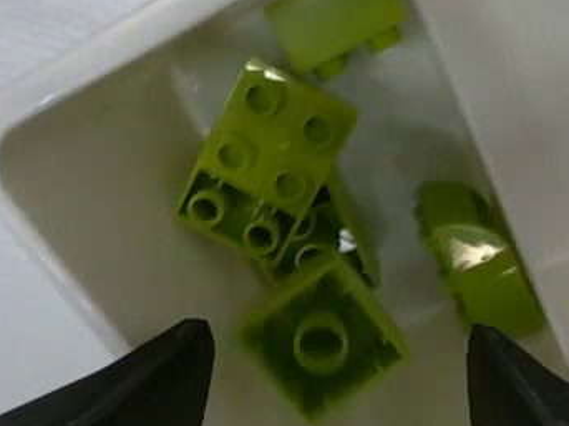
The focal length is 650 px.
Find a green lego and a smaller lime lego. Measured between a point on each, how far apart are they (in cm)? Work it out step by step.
Green lego: pixel (340, 7), depth ≈ 15.9 cm
Smaller lime lego: pixel (320, 335), depth ≈ 16.8 cm
Offset in the image plane ≈ 8.1 cm
Depth offset = 16.8 - 15.9 = 0.9 cm
Total distance = √(offset in the image plane² + depth offset²) = √(8.1² + 0.9²) = 8.1 cm
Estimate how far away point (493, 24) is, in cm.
19.4
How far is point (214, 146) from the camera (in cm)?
16.0
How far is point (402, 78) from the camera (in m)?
0.202
